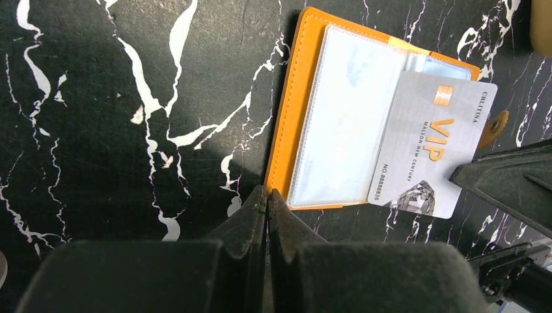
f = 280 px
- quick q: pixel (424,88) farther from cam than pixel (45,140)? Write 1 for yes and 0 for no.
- 1
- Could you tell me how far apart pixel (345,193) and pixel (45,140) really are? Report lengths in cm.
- 14.7 cm
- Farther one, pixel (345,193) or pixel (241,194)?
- pixel (345,193)
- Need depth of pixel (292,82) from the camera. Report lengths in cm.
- 13.3 cm
